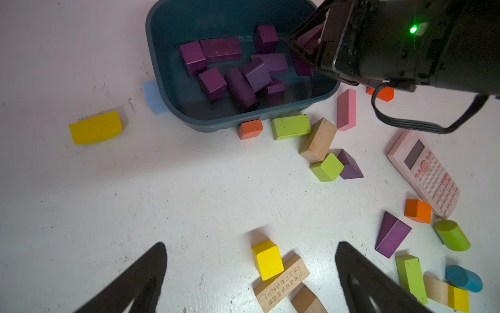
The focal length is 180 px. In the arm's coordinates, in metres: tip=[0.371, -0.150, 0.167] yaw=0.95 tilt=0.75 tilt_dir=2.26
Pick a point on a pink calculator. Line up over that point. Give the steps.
Pink calculator: at (412, 157)
Spot straight below the gripper: (225, 222)
Gap right in the image ≈ 0.320 m
Gap up in the image ≈ 0.095 m
Image right, in the arm's axes = (cos(yaw), sin(yaw)) = (cos(0.95), sin(0.95)) = (0.582, 0.813)
Image up, in the arm's axes = (-sin(yaw), cos(yaw)) = (-0.813, 0.582)
Move = gap right * image right + gap up * image up = 0.320 * (0.582, 0.813) + 0.095 * (-0.813, 0.582) = (0.109, 0.315) m
Target = tip + move = (0.371, -0.150) + (0.109, 0.315) = (0.480, 0.165) m
Length of the move = sqrt(0.109^2 + 0.315^2) = 0.333 m
Lined up before moving (within 0.02 m)? 0.333 >= 0.02, so no
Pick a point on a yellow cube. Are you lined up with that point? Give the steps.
Yellow cube: at (266, 256)
Spot straight below the gripper: (225, 222)
Gap right in the image ≈ 0.048 m
Gap up in the image ≈ -0.034 m
Image right, in the arm's axes = (cos(yaw), sin(yaw)) = (cos(0.95), sin(0.95)) = (0.582, 0.813)
Image up, in the arm's axes = (-sin(yaw), cos(yaw)) = (-0.813, 0.582)
Move = gap right * image right + gap up * image up = 0.048 * (0.582, 0.813) + (-0.034) * (-0.813, 0.582) = (0.056, 0.019) m
Target = tip + move = (0.371, -0.150) + (0.056, 0.019) = (0.427, -0.131) m
Length of the move = sqrt(0.056^2 + 0.019^2) = 0.059 m
Lined up (within 0.02 m)? 0.059 >= 0.02, so no
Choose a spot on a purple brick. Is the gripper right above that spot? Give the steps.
Purple brick: at (191, 52)
Spot straight below the gripper: (225, 222)
Gap right in the image ≈ -0.056 m
Gap up in the image ≈ 0.211 m
Image right, in the arm's axes = (cos(yaw), sin(yaw)) = (cos(0.95), sin(0.95)) = (0.582, 0.813)
Image up, in the arm's axes = (-sin(yaw), cos(yaw)) = (-0.813, 0.582)
Move = gap right * image right + gap up * image up = -0.056 * (0.582, 0.813) + 0.211 * (-0.813, 0.582) = (-0.204, 0.077) m
Target = tip + move = (0.371, -0.150) + (-0.204, 0.077) = (0.167, -0.073) m
Length of the move = sqrt((-0.204)^2 + 0.077^2) = 0.218 m
Lined up (within 0.02 m)? 0.218 >= 0.02, so no
